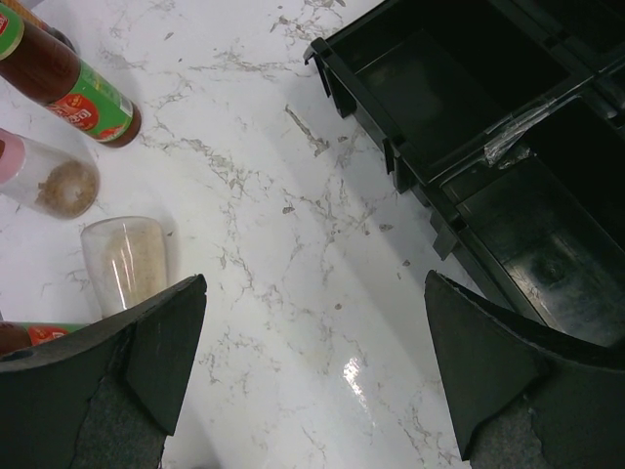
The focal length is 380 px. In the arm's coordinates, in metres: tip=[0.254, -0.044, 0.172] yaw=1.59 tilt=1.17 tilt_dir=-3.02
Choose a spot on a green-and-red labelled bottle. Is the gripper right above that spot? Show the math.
Green-and-red labelled bottle: at (40, 65)
Where the gripper would land: (365, 315)
Gap right in the image ≈ -0.225 m
Gap up in the image ≈ 0.181 m
Image right, in the arm's axes = (cos(yaw), sin(yaw)) = (cos(1.59), sin(1.59)) = (-0.019, 1.000)
Image up, in the arm's axes = (-sin(yaw), cos(yaw)) = (-1.000, -0.019)
Move = gap right * image right + gap up * image up = -0.225 * (-0.019, 1.000) + 0.181 * (-1.000, -0.019) = (-0.177, -0.228) m
Goal = tip + move = (0.254, -0.044) + (-0.177, -0.228) = (0.077, -0.272) m
Length of the move = sqrt((-0.177)^2 + (-0.228)^2) = 0.289 m
Lined up (within 0.02 m)? 0.289 >= 0.02, so no
